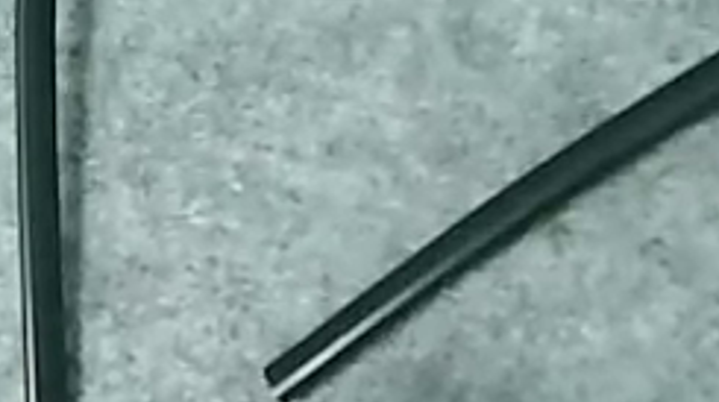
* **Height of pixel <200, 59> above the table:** 0 millimetres
